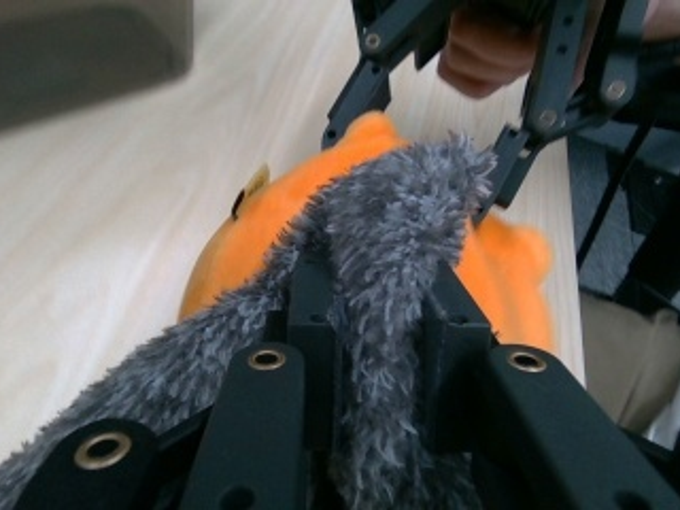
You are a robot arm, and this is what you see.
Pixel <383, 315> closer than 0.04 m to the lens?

no

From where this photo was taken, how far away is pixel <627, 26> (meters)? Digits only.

0.147

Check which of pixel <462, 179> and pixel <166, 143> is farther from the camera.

pixel <166, 143>

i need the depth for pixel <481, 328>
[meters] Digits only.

0.076

